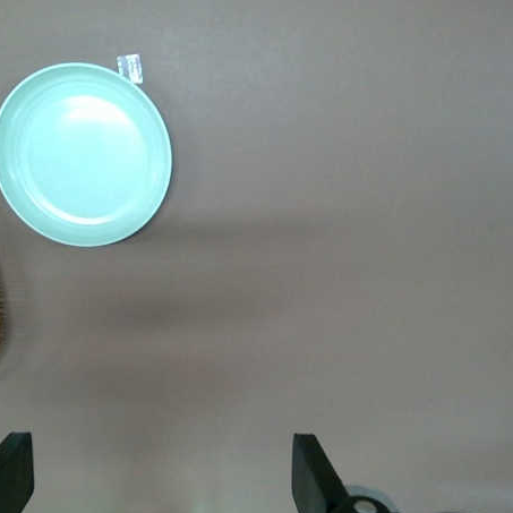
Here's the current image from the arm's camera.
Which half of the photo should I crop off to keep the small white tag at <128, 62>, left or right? Right
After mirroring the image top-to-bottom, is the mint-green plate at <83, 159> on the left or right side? Left
